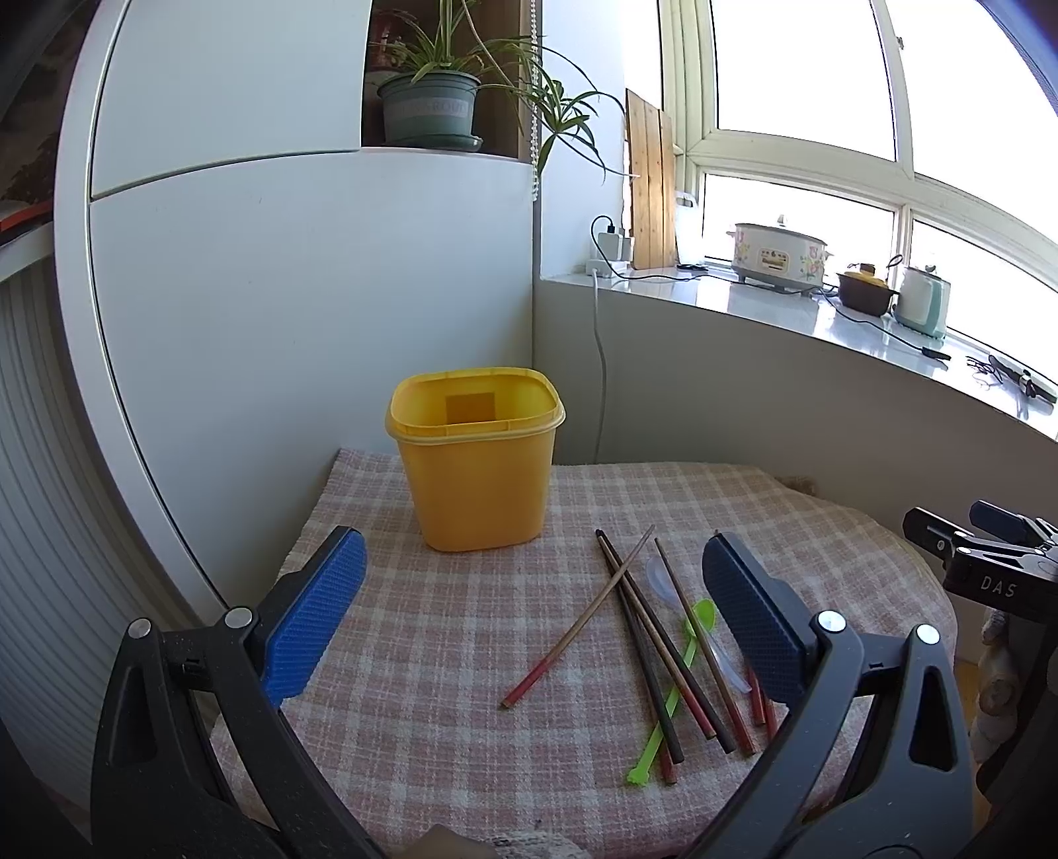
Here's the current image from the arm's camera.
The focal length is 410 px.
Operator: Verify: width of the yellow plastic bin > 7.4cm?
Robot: Yes.
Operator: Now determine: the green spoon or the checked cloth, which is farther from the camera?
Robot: checked cloth
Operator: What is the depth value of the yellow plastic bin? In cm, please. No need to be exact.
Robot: 31
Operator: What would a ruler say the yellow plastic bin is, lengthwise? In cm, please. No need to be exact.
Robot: 17
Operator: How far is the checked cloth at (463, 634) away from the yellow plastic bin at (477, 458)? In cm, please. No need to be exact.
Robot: 14
